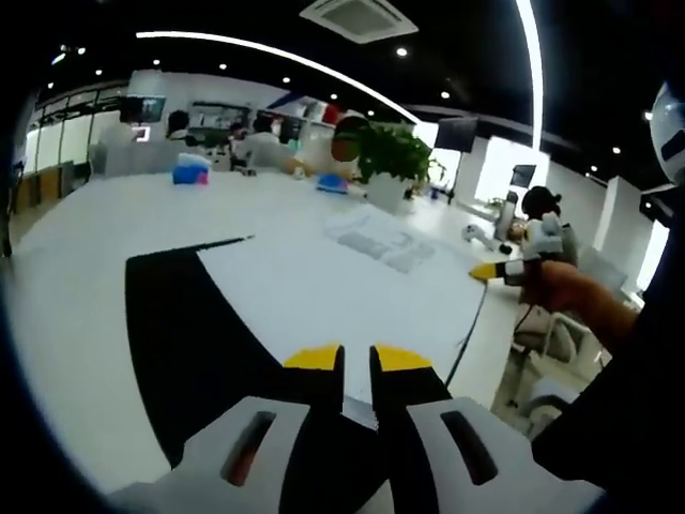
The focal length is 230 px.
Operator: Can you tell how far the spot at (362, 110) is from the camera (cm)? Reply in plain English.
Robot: From the viewpoint of this photo, the spot at (362, 110) is 564.4 cm away.
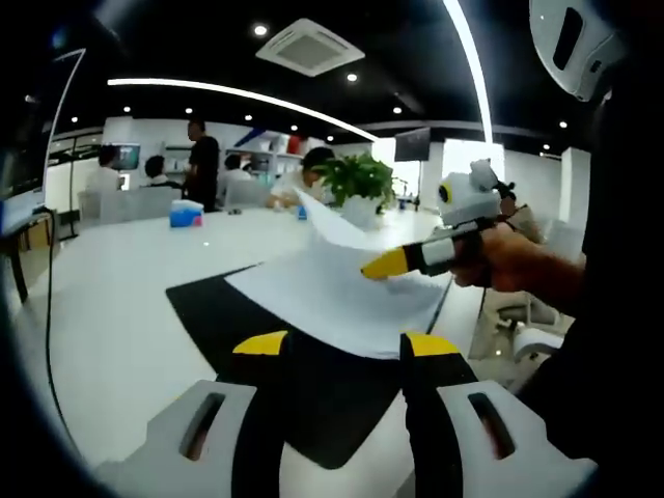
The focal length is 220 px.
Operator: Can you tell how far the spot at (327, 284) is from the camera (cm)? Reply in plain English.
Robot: From the viewpoint of this photo, the spot at (327, 284) is 33.1 cm away.
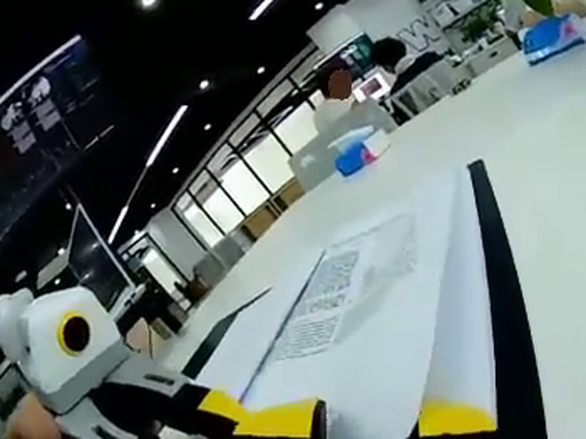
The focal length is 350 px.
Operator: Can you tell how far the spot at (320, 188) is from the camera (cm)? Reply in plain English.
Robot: From the viewpoint of this photo, the spot at (320, 188) is 119.5 cm away.
